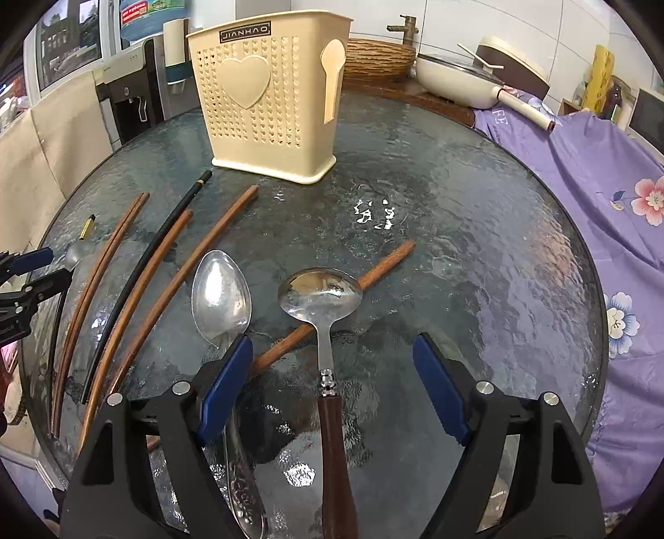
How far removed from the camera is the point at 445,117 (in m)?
0.447

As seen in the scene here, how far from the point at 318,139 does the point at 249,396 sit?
0.198m

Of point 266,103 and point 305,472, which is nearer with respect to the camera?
point 305,472

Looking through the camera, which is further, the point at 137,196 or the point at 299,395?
the point at 137,196

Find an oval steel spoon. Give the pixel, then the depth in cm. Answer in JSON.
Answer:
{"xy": [220, 294], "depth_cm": 13.1}

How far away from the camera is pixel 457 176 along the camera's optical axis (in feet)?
0.873

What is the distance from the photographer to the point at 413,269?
172mm

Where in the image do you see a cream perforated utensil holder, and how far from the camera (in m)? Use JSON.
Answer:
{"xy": [270, 95], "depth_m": 0.169}

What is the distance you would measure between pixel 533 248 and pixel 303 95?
9.99 inches

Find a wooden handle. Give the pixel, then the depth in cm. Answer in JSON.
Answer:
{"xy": [332, 447], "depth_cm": 8.6}

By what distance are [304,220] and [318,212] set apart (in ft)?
0.051

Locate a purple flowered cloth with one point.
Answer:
(581,174)

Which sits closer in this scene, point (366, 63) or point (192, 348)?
point (192, 348)

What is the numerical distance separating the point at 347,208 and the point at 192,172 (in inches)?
7.28

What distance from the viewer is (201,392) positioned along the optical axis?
6.6cm

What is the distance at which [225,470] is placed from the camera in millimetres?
87

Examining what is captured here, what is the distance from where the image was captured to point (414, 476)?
8.9cm

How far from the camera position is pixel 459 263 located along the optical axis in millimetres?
178

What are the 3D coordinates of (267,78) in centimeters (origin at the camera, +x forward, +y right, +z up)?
(15.5, -5.0, 14.7)

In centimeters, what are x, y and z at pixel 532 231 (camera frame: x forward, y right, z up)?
(21.5, 22.1, 4.0)

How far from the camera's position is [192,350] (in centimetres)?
12.6
